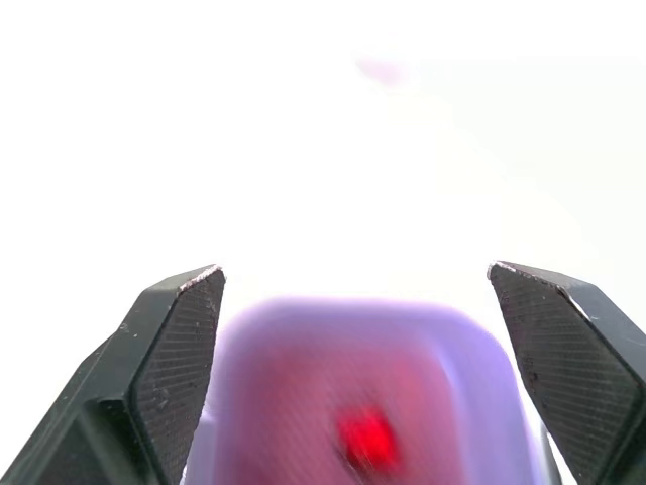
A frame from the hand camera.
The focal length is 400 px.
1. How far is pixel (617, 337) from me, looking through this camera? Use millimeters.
62 mm
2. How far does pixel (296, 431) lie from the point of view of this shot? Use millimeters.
199 mm
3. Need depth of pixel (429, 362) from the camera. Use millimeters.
221 mm
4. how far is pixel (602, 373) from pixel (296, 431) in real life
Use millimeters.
166 mm
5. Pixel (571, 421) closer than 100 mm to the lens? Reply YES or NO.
YES
